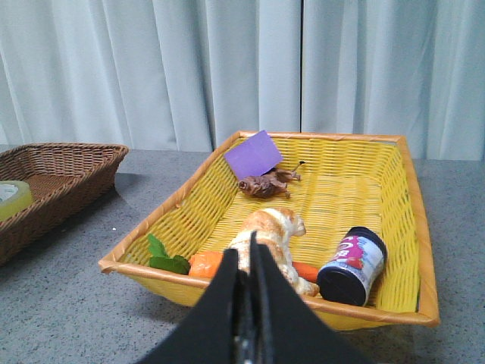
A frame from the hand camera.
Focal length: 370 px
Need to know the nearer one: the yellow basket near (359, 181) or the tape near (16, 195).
the tape

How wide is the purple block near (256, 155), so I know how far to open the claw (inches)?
approx. 3.1 in

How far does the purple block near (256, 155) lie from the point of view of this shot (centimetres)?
approx. 57.4 cm

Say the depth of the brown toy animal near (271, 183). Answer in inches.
approx. 21.7 in

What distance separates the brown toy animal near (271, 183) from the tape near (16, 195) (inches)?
approx. 13.8 in

